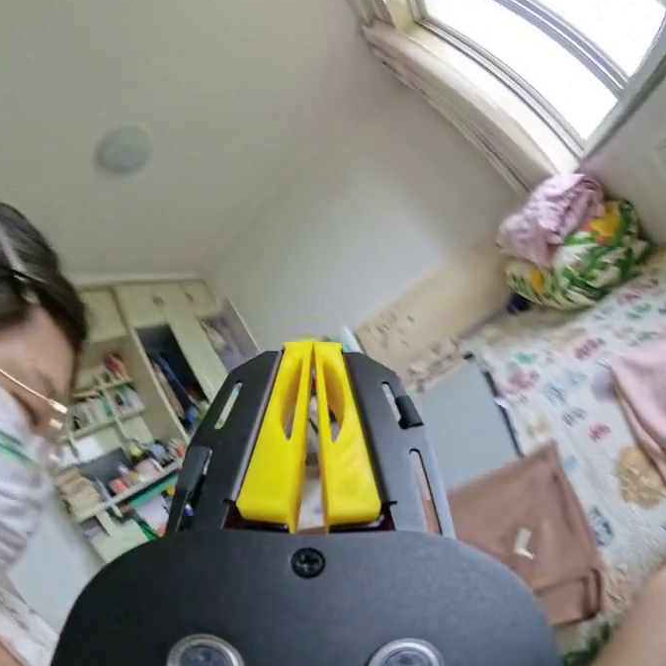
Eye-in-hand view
Can you tell how far the point at (240, 319) is from the camera? Report lengths in centimeters. Number only.
414
Say the depth of the point at (467, 446). Report lengths in centimeters. Number only.
102
How much extra depth does the point at (220, 251) have over the point at (517, 531)? Report lengths in centimeters. Number only.
359
Distance between the point at (220, 251) and the point at (467, 446) please
Report lengths in centimeters. Number only.
421
